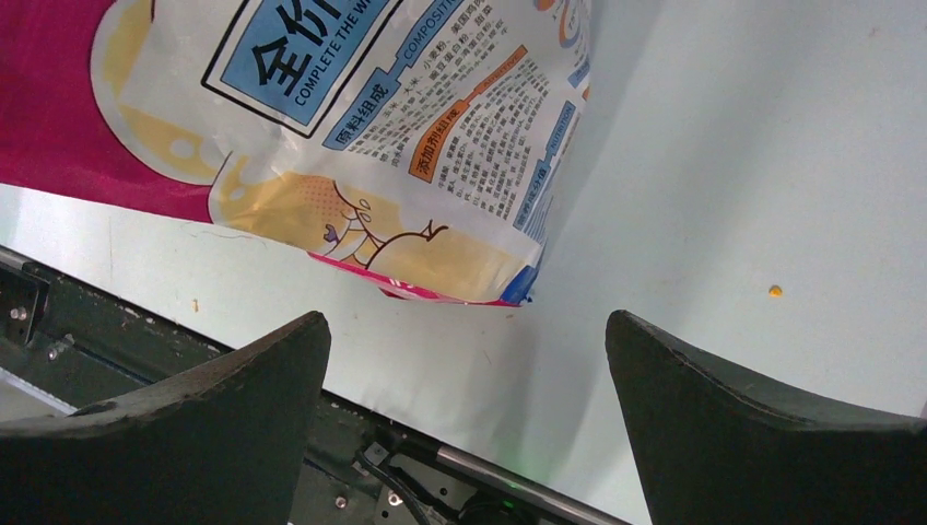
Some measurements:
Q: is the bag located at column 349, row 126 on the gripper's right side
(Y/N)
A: N
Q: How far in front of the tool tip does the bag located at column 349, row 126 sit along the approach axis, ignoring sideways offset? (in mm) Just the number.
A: 55
